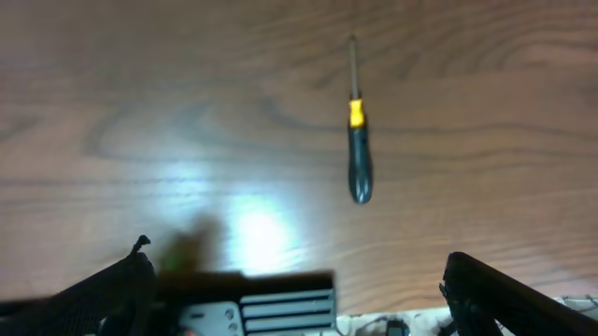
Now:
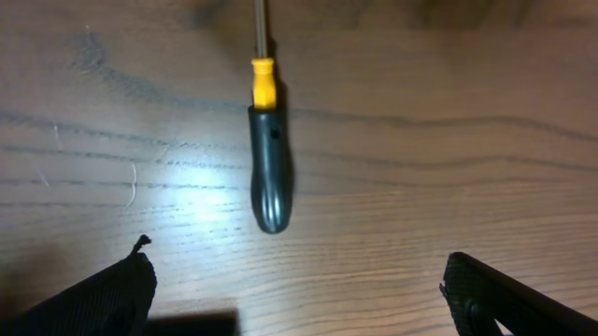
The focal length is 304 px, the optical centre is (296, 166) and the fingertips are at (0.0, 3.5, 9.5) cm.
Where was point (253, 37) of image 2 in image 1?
[350, 89]
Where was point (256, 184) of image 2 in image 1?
[353, 172]
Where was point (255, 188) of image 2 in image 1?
[352, 175]
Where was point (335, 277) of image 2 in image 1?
[401, 242]
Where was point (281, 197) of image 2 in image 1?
[368, 179]
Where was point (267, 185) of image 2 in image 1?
[360, 172]
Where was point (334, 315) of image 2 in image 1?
[401, 273]
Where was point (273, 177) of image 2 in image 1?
[363, 168]
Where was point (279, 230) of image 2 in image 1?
[365, 201]
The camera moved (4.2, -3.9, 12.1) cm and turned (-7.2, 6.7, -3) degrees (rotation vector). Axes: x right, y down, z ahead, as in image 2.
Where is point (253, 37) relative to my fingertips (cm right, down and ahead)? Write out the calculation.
Same point in image 1: (350, 89)
Lens distortion: small
Without the rotation = (350, 89) rotated by (7.2, -6.7, 3) degrees = (320, 50)
Shift in x = 320 - 253 = 67 px
Pixels from centre = 320 - 296 = 24 px
Depth = (focal length * move right - pixels from centre * move ahead) / shift = (304 * 4.2 - 24 * 12.1) / 67 = (1276.8 - 290.4) / 67 = 986.4 / 67 = 14.7 cm
Right of the camera = (x - centre x) * depth / focal length = (253 - 296) * 14.7 / 304 = -2.1 cm
Down from the camera = (y - centre y) * depth / focal length = (37 - 166) * 14.7 / 304 = -6.2 cm
From the fingertips = (right, down, depth) - fingertips = (-2.1, -6.2, 14.7) - (0.0, 3.5, 9.5) = (-2.1, -9.7, 5.2) cm
Is that point where the fingertips would close? no
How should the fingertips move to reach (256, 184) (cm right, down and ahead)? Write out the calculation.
Same point in image 1: (353, 172)
Lens distortion: small
Without the rotation = (353, 172) rotated by (7.2, -6.7, 3) degrees = (318, 136)
Shift in x = 318 - 256 = 62 px
Pixels from centre = 318 - 296 = 22 px
Depth = (focal length * move right - pixels from centre * move ahead) / shift = (304 * 4.2 - 22 * 12.1) / 62 = (1276.8 - 266.2) / 62 = 1010.6 / 62 = 16.3 cm
Right of the camera = (x - centre x) * depth / focal length = (256 - 296) * 16.3 / 304 = -2.1 cm
Down from the camera = (y - centre y) * depth / focal length = (184 - 166) * 16.3 / 304 = 1.0 cm
From the fingertips = (right, down, depth) - fingertips = (-2.1, 1.0, 16.3) - (0.0, 3.5, 9.5) = (-2.1, -2.5, 6.8) cm
Is that point where the fingertips would close? no
